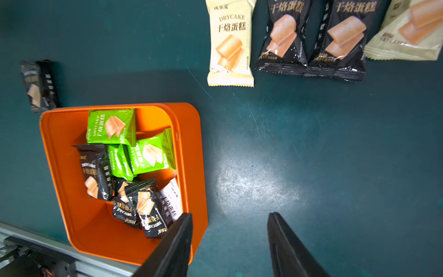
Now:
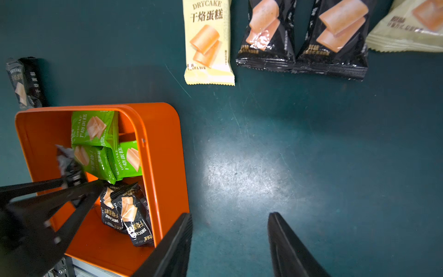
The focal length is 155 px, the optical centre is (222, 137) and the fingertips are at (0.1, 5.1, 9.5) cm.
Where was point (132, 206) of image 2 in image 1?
[149, 200]
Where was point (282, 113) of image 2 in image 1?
[294, 110]
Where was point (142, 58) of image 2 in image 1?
[164, 62]
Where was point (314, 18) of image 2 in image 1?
[322, 32]
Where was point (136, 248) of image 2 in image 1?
[149, 240]
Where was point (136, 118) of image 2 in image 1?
[171, 114]
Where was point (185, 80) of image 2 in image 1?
[207, 82]
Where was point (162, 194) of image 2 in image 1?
[188, 185]
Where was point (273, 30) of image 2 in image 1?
[290, 41]
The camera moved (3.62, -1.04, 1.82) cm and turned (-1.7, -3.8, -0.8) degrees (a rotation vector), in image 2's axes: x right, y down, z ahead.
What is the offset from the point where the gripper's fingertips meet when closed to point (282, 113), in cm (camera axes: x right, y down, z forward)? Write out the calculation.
In image 1: (294, 110)
Lens distortion: small
Without the rotation = (294, 110) rotated by (1.7, 3.8, 0.8) degrees = (308, 105)
Shift in x = 308 - 282 = 26 px
Pixels from centre = 308 - 222 = 86 px
Depth = (focal length * move right - pixels from centre * move ahead) / shift = (155 * 3.62 - 86 * 1.82) / 26 = (561.1 - 156.52) / 26 = 404.58 / 26 = 15.6 cm
Right of the camera ≈ 6.0 cm
Down from the camera ≈ -2.2 cm
From the fingertips = (right, down, depth) - fingertips = (6.0, -2.2, 15.6) - (0.1, 5.1, 9.5) = (5.9, -7.3, 6.1) cm
If I closed now, would that point be between the fingertips? no
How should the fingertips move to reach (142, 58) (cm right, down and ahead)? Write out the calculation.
In image 1: (164, 62)
Lens distortion: small
Without the rotation = (164, 62) rotated by (1.7, 3.8, 0.8) degrees = (176, 57)
Shift in x = 176 - 142 = 34 px
Pixels from centre = 176 - 222 = -46 px
Depth = (focal length * move right - pixels from centre * move ahead) / shift = (155 * 3.62 - (-46) * 1.82) / 34 = (561.1 - (-83.72)) / 34 = 644.82 / 34 = 19.0 cm
Right of the camera ≈ -9.8 cm
Down from the camera ≈ -9.0 cm
From the fingertips = (right, down, depth) - fingertips = (-9.8, -9.0, 19.0) - (0.1, 5.1, 9.5) = (-9.9, -14.1, 9.5) cm
If I closed now, would that point be between the fingertips? no
